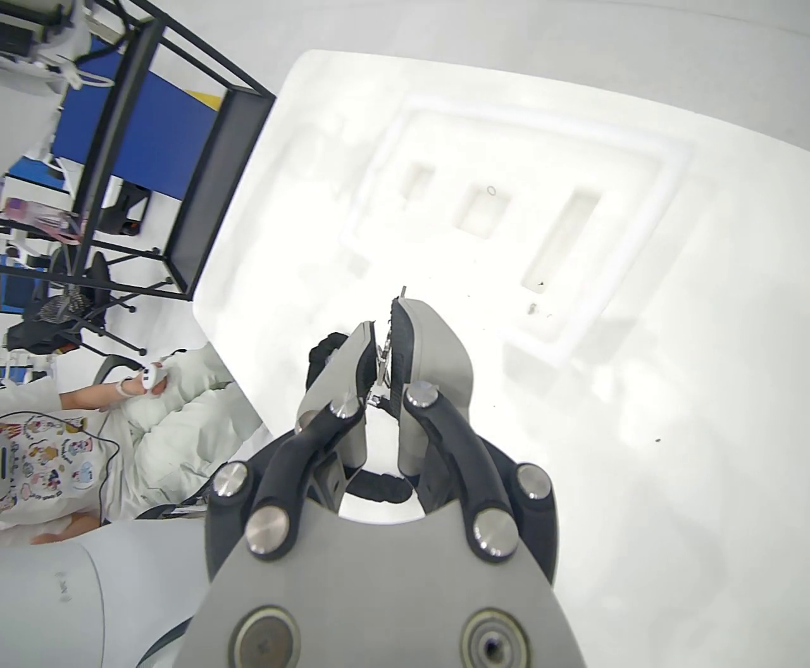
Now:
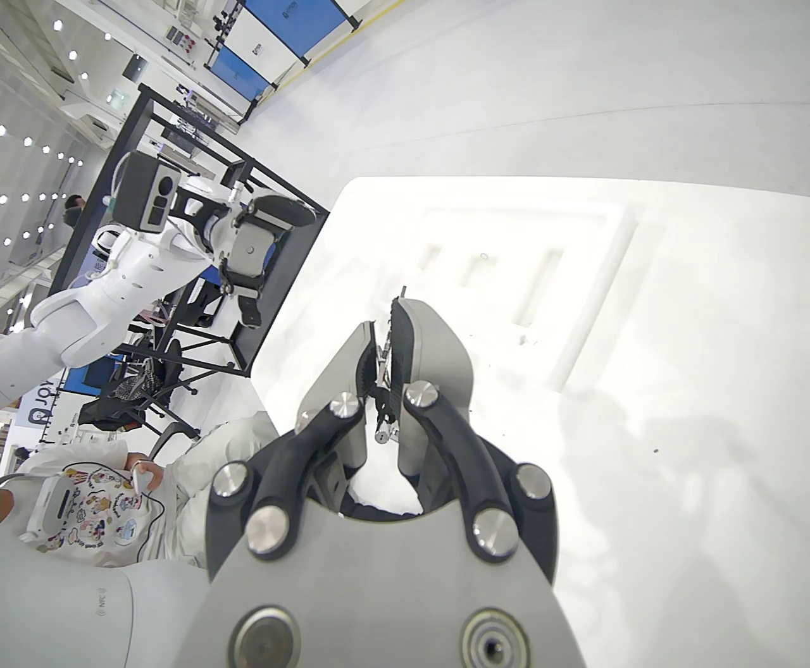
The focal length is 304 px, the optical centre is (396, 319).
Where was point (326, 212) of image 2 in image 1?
[271, 97]
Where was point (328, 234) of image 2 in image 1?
[275, 129]
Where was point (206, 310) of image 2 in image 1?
[130, 215]
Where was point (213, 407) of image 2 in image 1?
[157, 326]
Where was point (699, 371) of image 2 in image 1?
[723, 364]
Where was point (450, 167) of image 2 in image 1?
[427, 45]
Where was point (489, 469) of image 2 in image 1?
on the gripper
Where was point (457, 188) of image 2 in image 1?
[457, 84]
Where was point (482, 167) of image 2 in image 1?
[467, 51]
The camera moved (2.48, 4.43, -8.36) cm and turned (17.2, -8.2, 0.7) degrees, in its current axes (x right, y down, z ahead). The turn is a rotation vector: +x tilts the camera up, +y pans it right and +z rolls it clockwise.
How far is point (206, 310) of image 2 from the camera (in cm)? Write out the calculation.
Same point in image 1: (130, 215)
Lens distortion: too large to triangulate
Estimated depth ~ 290.2 cm
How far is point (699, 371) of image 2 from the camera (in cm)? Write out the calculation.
Same point in image 1: (723, 364)
Lens distortion: too large to triangulate
Estimated depth ~ 24.4 cm
